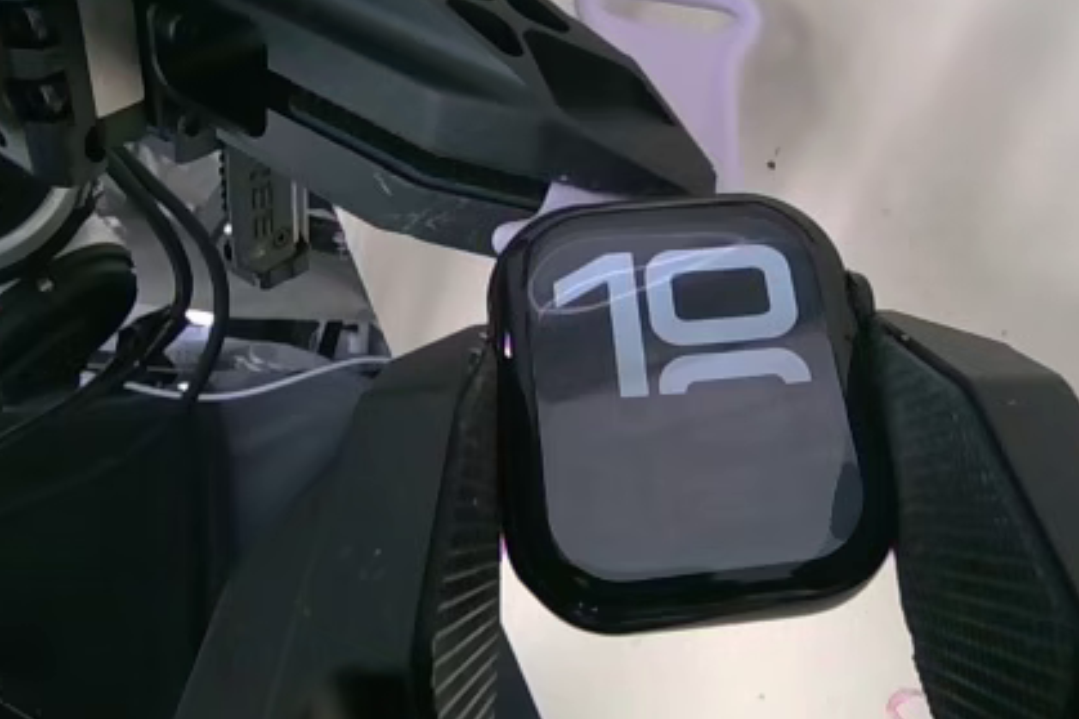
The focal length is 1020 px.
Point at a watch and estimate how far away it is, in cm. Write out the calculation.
Position in the image: (688, 403)
Edges: (666, 205), (708, 625)
Span in the image = √((708 − 666)² + (625 − 205)²) = 422 px
Physical span ≈ 3.9 cm
Distance from the camera = focal length × physical span / span in the image = 1020 × 3.9 / 422 = 9.4 cm
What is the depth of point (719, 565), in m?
0.086
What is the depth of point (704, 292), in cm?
9.7
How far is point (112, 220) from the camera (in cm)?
33.0
